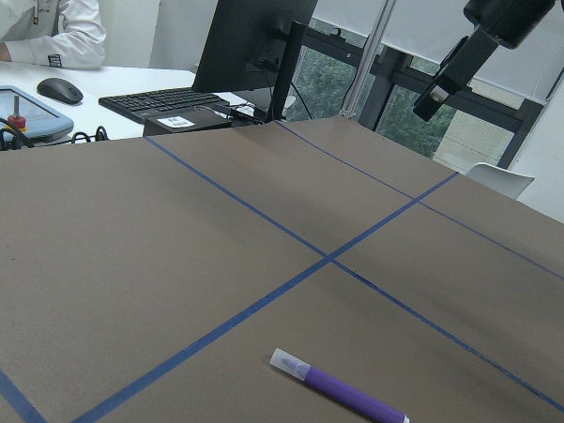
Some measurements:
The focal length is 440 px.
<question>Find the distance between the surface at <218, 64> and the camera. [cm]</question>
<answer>99.5</answer>
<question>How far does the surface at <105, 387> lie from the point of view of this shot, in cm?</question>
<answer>33.2</answer>
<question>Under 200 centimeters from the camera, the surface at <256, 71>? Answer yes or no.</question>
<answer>Yes.</answer>
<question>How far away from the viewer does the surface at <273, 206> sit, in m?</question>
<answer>0.688</answer>
